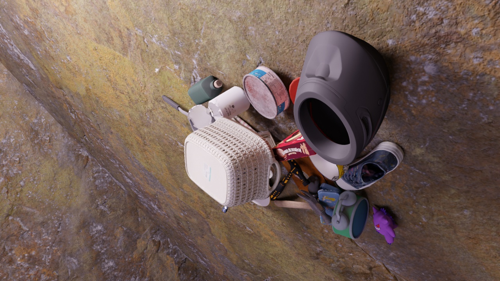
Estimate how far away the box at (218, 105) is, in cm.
101.7
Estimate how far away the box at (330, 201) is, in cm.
109.3
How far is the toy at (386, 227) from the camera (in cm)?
99.6
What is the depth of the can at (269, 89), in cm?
90.6
